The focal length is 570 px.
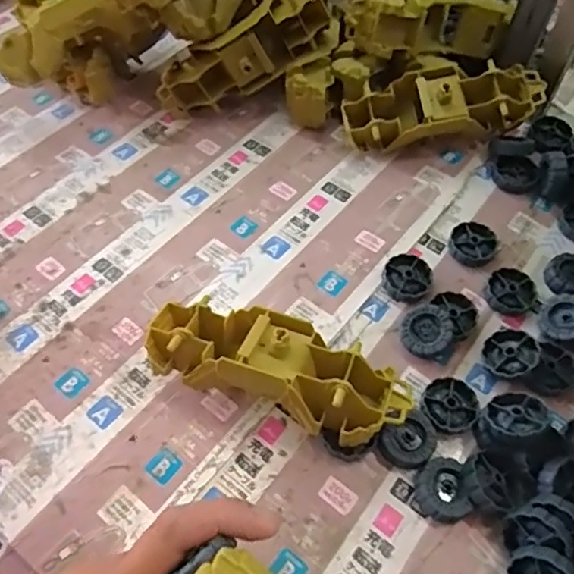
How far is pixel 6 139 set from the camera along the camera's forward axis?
1.834 ft

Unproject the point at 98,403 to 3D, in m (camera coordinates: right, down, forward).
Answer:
(-0.134, 0.083, 0.399)

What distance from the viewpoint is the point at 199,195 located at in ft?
1.70

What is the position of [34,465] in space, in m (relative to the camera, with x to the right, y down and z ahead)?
(-0.170, 0.120, 0.376)

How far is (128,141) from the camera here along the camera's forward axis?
556 mm

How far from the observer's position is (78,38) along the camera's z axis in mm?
525

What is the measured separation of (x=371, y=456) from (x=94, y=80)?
17.44 inches

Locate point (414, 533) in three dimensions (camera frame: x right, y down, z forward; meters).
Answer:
(0.081, 0.156, 0.359)

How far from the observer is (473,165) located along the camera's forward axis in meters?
0.54

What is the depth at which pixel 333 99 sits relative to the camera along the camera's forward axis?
0.56 meters

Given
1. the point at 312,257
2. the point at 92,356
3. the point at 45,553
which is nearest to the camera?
the point at 45,553

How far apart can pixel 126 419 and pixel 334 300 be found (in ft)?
0.59

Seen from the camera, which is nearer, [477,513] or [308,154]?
[477,513]

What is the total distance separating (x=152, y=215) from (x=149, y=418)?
0.628 ft

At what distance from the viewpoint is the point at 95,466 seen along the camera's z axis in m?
0.37

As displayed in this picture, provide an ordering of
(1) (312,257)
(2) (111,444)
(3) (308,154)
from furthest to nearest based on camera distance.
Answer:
(3) (308,154)
(1) (312,257)
(2) (111,444)

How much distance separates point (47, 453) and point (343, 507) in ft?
0.66

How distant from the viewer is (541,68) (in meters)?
0.52

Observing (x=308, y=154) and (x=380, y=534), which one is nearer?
(x=380, y=534)

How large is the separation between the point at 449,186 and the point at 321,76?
0.518 feet

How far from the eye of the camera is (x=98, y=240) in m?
0.49

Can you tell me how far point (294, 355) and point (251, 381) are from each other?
0.110ft
